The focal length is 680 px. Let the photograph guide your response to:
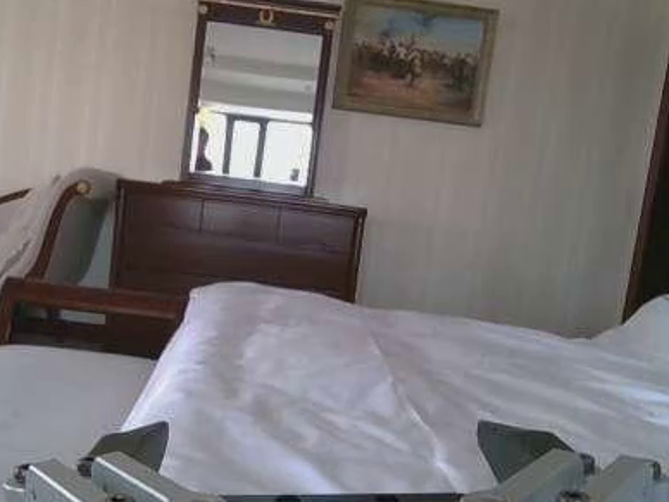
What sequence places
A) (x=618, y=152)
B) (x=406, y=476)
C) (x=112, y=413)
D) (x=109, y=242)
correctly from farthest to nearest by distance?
(x=618, y=152) > (x=109, y=242) > (x=112, y=413) > (x=406, y=476)

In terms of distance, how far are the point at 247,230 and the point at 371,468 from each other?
8.560 ft

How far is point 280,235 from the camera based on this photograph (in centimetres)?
318.4

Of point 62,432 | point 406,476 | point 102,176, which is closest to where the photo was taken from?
point 406,476

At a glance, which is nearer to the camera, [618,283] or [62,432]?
[62,432]

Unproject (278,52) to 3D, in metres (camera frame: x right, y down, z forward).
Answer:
(-0.293, -1.022, 3.544)

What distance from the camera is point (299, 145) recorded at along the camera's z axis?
359.3cm

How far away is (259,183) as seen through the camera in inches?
141.09

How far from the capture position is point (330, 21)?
3.555 meters

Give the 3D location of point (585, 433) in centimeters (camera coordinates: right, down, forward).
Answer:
(29.9, 21.9, 82.5)

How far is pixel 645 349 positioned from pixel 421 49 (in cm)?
239.8

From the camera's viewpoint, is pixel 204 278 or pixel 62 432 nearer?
pixel 62 432

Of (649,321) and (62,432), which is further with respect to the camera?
(649,321)

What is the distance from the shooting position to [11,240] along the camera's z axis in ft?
9.806

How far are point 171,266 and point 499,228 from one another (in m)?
1.782

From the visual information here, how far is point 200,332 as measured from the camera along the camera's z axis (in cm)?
120.5

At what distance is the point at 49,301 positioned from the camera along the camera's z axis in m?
1.629

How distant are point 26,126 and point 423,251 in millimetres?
2207

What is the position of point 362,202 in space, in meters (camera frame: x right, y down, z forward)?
(0.149, -0.256, 3.696)

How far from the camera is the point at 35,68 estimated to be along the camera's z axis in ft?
11.392

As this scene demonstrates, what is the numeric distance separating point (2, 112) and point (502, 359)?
3.183m

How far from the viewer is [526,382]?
3.489ft

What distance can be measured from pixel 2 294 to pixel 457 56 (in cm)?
276.9
